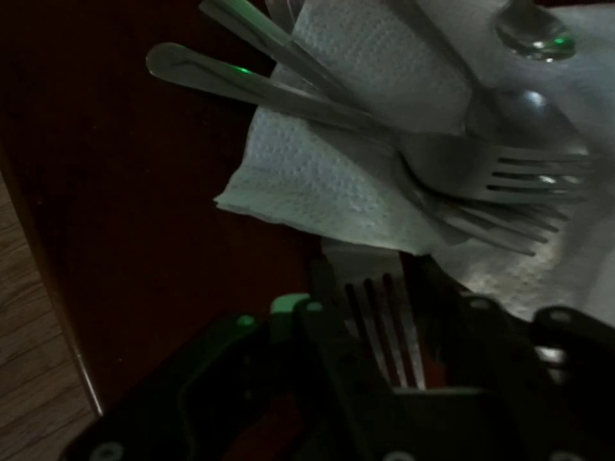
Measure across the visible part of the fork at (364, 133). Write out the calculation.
Real size: about 18.0 cm
Edge pixels: (157, 77), (583, 193)
Apparent size = sqrt((583 - 157)^2 + (193 - 77)^2) = 442 px
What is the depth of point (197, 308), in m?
0.182
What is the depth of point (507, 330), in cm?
11.3
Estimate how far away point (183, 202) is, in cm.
19.6
